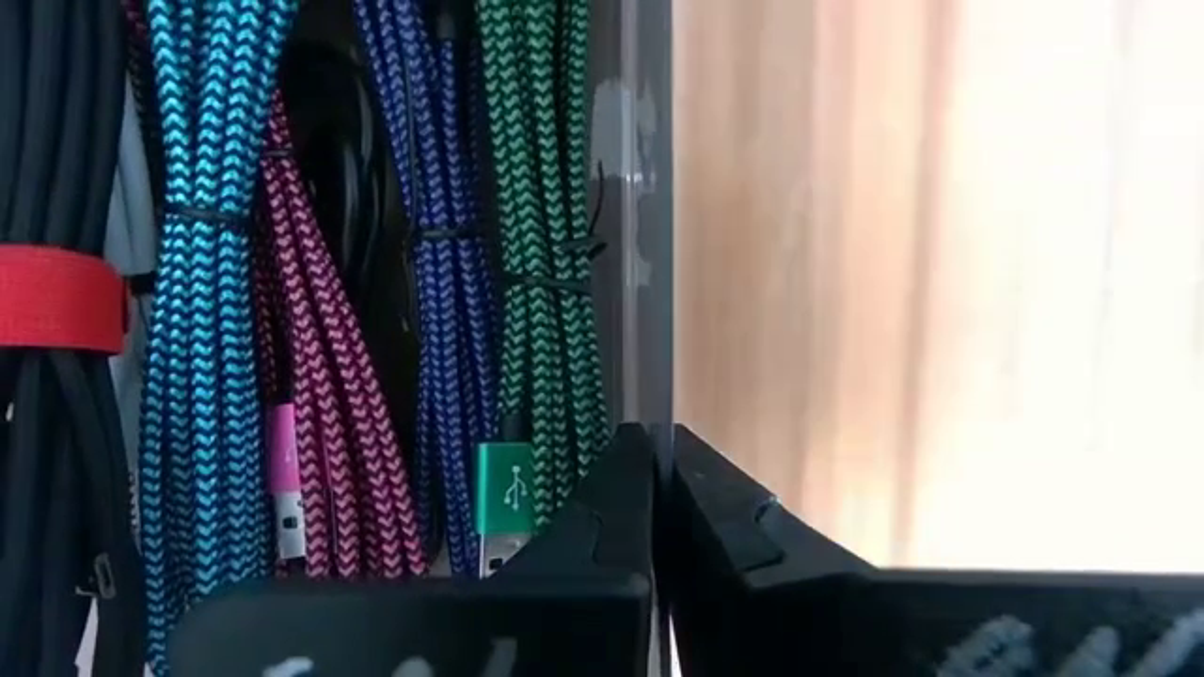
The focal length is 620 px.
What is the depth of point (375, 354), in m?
0.123
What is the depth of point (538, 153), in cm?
11.3
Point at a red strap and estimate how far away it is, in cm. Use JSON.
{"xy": [55, 299], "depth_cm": 9.4}
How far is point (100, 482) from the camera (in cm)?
9.8
